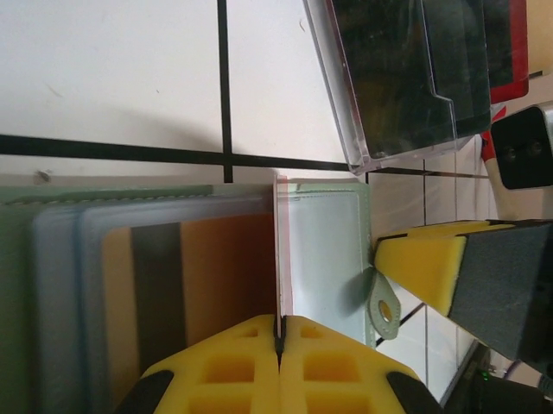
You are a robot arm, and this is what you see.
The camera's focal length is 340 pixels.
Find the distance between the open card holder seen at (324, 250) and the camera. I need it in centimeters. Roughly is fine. 15cm
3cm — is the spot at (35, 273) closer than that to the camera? No
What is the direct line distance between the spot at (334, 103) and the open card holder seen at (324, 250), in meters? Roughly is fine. 0.07m
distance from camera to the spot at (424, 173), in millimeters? 263mm
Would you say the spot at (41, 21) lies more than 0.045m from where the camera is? Yes
